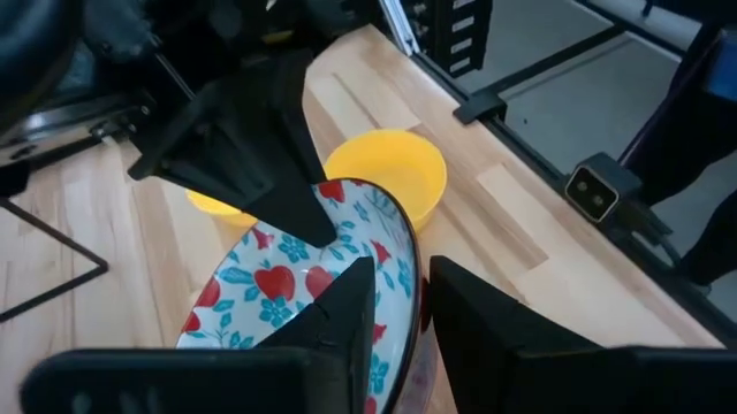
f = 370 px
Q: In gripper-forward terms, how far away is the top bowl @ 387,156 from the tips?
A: 296 mm
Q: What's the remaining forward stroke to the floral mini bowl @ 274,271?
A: 53 mm
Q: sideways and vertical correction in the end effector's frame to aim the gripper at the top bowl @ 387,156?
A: Right by 6 mm and down by 27 mm
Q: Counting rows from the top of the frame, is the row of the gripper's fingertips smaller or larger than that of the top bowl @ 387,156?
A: Larger
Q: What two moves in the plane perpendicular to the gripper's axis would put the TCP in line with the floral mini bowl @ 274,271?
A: Left by 54 mm and down by 29 mm
